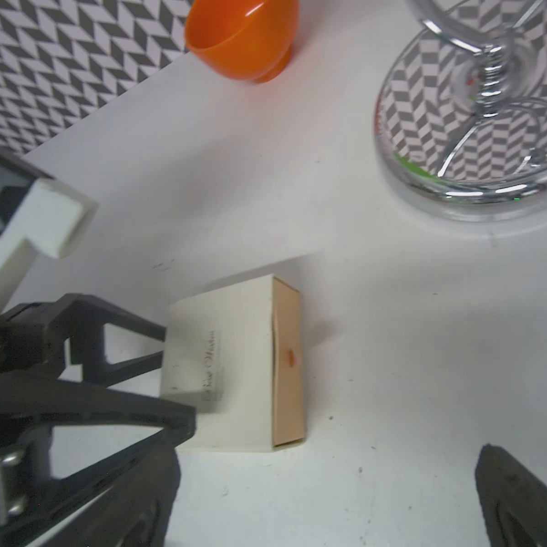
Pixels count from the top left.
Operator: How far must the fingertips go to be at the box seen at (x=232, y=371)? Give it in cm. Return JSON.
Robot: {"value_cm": 9.0}
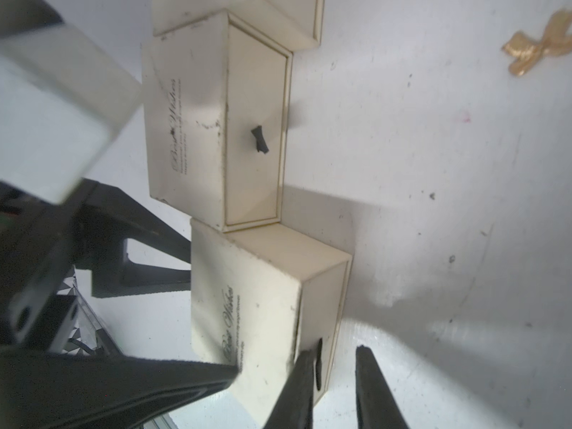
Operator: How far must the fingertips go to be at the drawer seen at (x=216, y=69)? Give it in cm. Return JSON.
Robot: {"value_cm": 11.3}
